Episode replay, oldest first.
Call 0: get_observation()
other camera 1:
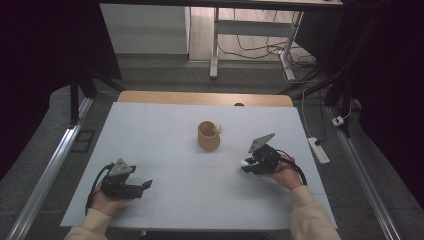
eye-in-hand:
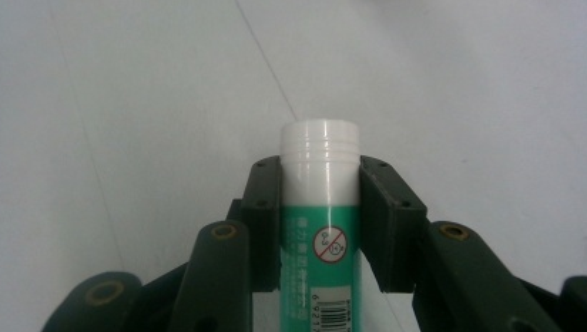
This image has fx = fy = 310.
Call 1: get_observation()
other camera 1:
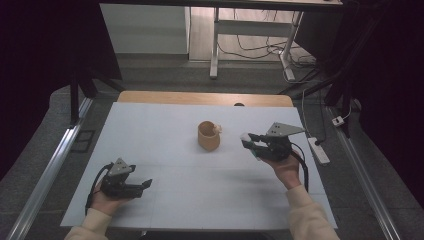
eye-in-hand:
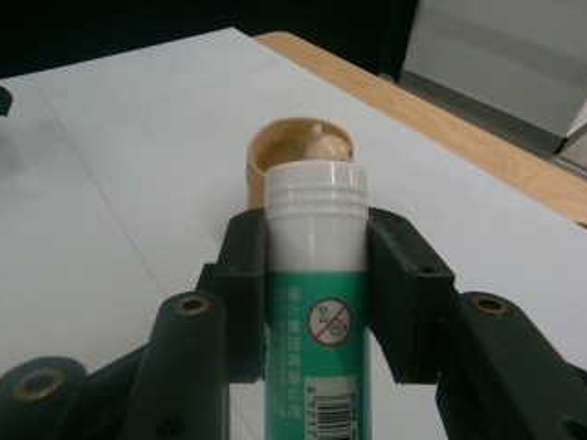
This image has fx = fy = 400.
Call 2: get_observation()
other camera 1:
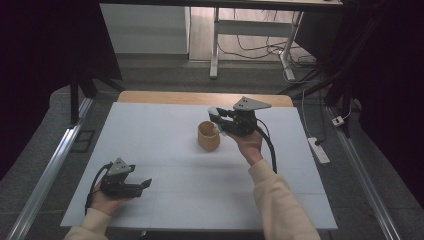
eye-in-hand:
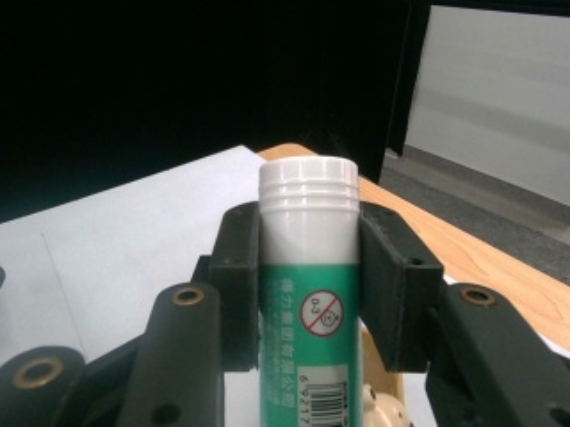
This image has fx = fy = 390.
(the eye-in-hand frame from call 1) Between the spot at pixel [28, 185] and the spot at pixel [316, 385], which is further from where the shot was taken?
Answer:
The spot at pixel [28, 185] is further away.
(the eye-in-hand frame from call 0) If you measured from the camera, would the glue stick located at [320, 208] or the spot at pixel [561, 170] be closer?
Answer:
The closer one is the glue stick located at [320, 208].
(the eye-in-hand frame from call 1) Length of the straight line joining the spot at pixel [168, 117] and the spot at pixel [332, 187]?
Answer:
roughly 37.4 cm
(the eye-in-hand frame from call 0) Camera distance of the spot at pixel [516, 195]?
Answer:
Roughly 13.2 cm.
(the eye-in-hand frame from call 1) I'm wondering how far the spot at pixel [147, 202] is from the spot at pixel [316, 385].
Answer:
Close to 28.0 cm.
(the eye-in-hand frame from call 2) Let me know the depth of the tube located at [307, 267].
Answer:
Estimated at 9.0 cm.
